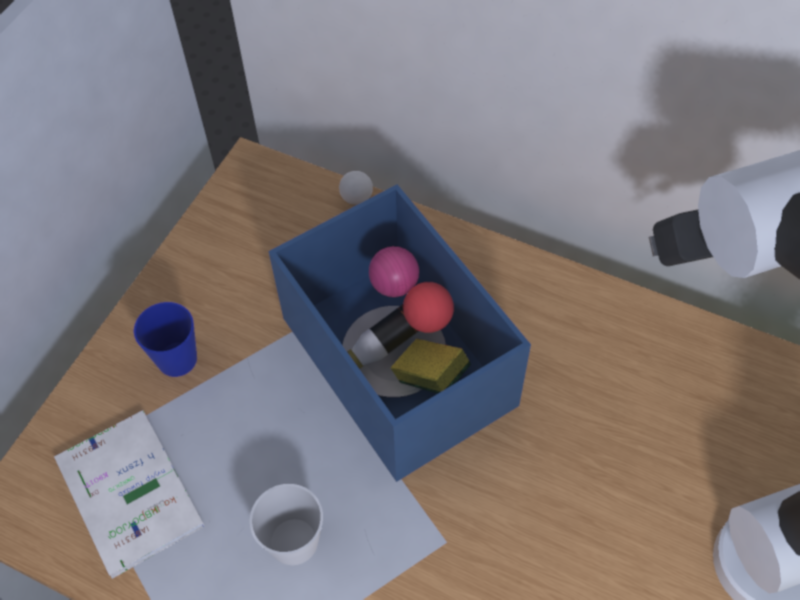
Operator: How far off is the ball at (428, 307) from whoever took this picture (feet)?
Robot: 4.2 ft
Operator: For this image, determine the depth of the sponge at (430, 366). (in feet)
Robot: 4.3 ft
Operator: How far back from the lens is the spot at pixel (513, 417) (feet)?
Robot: 4.4 ft
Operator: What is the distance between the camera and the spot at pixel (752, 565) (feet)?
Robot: 3.8 ft
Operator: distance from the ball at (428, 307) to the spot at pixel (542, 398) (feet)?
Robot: 0.7 ft
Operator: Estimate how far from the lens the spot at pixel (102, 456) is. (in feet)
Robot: 4.3 ft
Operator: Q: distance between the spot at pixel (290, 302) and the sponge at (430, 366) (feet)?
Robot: 0.7 ft
